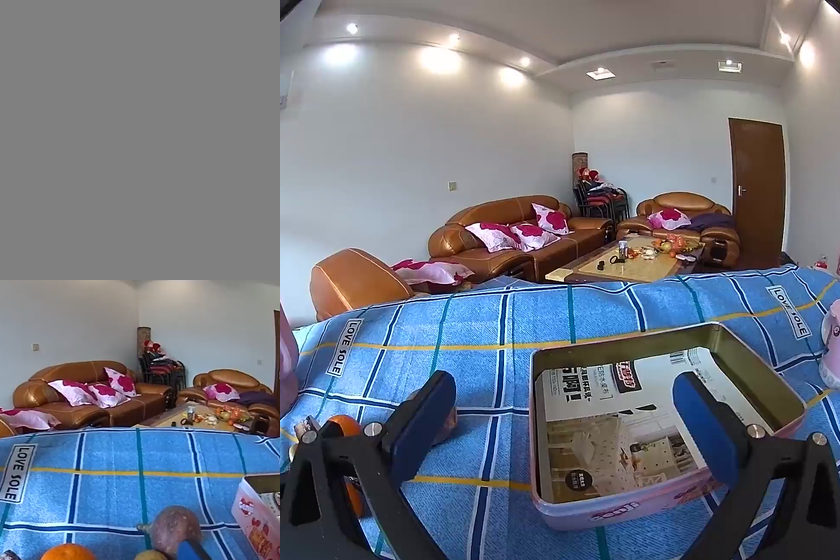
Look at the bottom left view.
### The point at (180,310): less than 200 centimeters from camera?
no

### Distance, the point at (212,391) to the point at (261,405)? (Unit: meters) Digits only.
0.764

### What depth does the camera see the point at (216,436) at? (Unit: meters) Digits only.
0.341

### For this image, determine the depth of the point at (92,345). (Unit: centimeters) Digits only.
324.2

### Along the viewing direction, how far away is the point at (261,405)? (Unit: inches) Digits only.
115.6

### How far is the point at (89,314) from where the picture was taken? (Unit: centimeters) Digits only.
313.7

